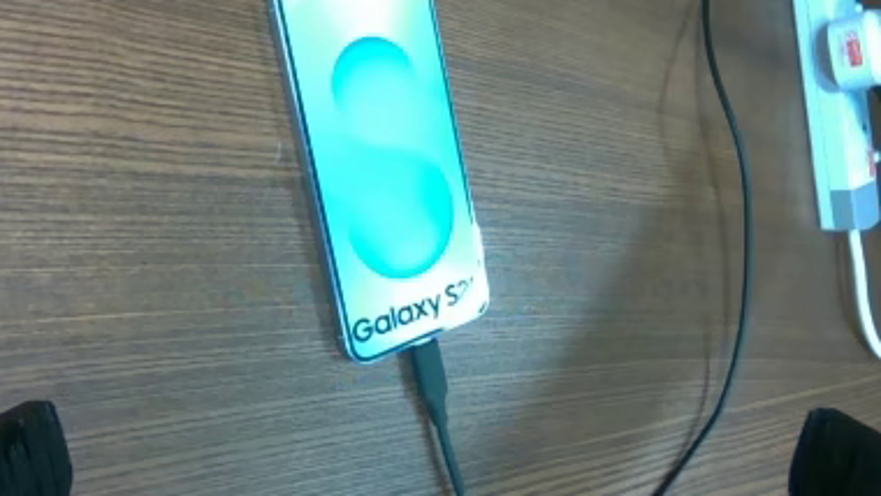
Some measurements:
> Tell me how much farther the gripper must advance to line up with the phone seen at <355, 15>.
roughly 0.211 m
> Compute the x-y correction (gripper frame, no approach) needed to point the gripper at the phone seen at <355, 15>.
left 0.032 m, up 0.003 m
